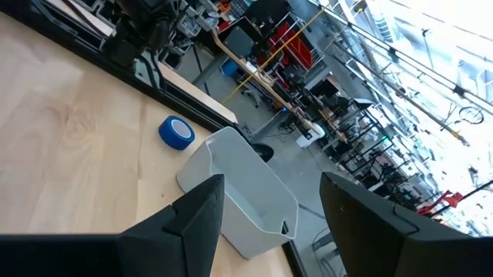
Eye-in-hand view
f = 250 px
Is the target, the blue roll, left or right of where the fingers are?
left

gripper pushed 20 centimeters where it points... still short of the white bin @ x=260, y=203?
Yes.

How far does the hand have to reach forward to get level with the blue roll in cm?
30.0

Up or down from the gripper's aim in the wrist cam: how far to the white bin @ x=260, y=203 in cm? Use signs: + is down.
23.2

